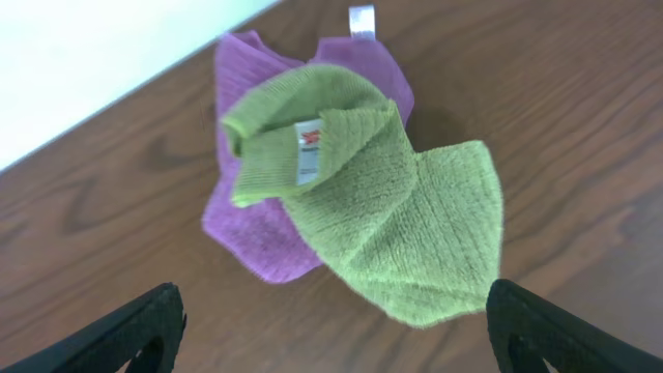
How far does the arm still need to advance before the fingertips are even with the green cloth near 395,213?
105mm.
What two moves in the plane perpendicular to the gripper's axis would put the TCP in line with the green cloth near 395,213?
39mm right, 28mm down.
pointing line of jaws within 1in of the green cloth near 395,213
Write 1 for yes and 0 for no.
0
